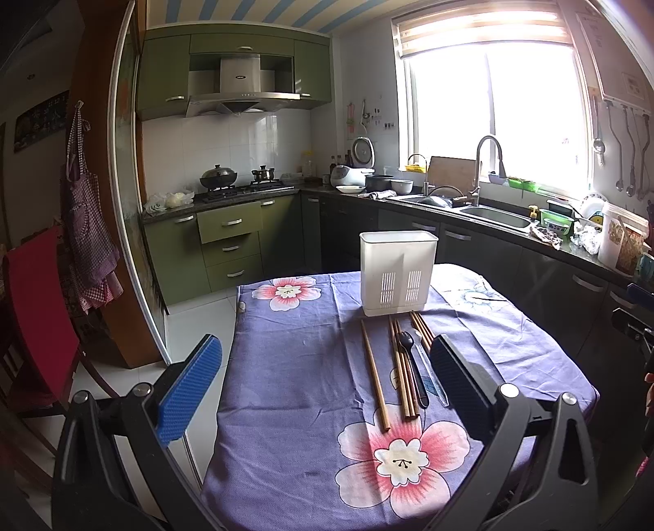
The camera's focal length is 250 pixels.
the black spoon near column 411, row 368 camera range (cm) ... 36
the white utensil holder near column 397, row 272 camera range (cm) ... 46
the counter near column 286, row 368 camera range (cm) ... 38
